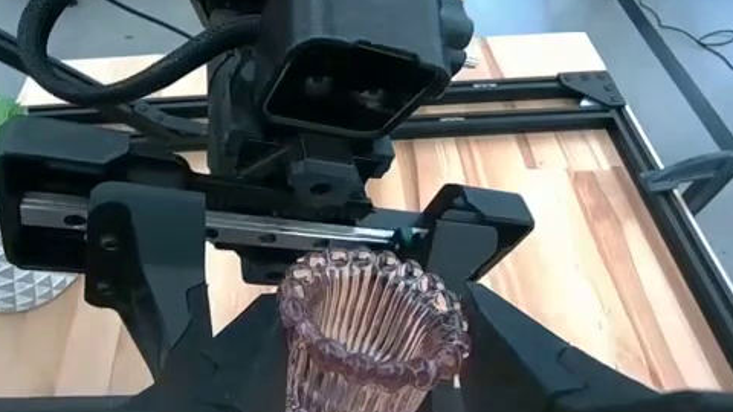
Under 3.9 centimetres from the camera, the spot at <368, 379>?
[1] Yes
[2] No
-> [2]
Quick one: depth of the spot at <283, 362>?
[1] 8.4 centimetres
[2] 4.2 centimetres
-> [1]
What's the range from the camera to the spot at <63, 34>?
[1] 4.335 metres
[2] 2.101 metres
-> [2]
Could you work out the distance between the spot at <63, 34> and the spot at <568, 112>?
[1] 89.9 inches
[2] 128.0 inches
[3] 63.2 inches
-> [1]
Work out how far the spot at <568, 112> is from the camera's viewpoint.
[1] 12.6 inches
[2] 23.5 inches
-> [2]
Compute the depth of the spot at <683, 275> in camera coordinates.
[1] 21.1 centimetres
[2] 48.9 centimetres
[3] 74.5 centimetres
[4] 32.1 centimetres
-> [2]
